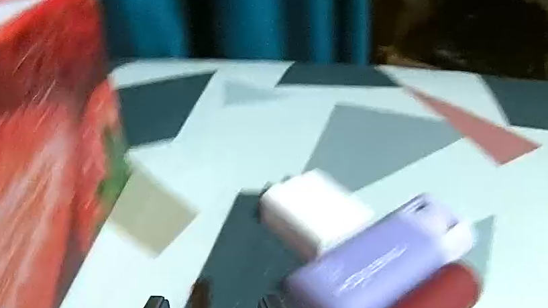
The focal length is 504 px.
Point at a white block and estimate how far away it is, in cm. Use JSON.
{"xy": [314, 212], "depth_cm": 24.2}
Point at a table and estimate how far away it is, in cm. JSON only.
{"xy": [371, 136], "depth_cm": 34.1}
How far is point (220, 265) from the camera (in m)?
0.250
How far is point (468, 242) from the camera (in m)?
0.217
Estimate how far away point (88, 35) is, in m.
0.252
